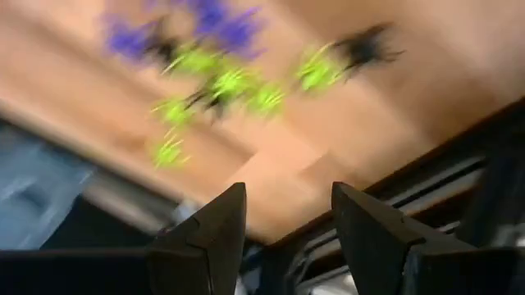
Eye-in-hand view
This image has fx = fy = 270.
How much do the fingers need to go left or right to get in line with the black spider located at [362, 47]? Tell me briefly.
Best guess: 3.9 cm to the right.
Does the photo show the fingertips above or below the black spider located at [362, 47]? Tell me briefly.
In the photo, the fingertips are below the black spider located at [362, 47].
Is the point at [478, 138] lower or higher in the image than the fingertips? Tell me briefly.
The point at [478, 138] is higher in the image.
